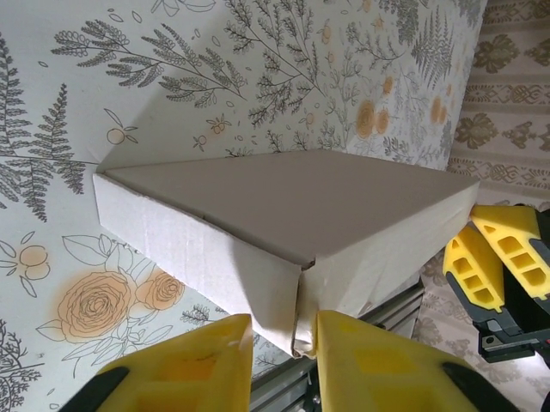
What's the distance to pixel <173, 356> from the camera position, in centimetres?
~7.1 cm
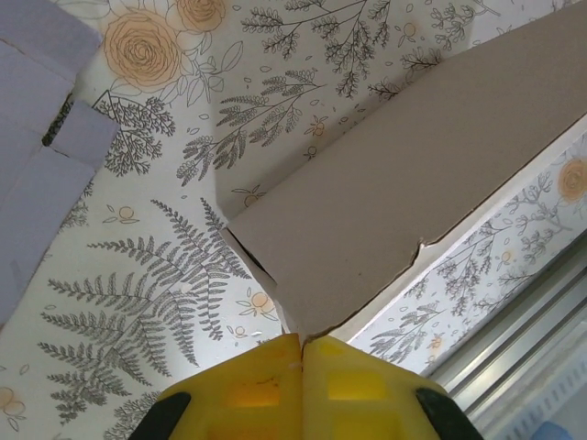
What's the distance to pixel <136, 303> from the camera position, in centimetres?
~21.6 cm
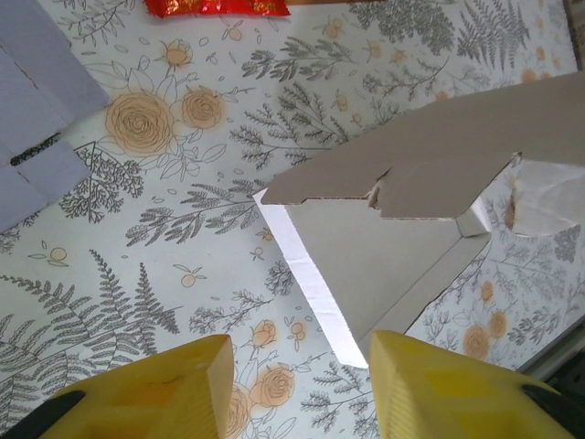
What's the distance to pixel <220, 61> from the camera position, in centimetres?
~25.2 cm
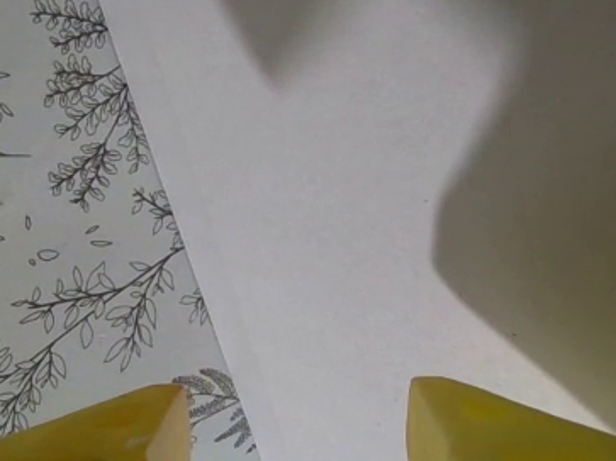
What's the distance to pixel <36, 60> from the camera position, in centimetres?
~15.5 cm
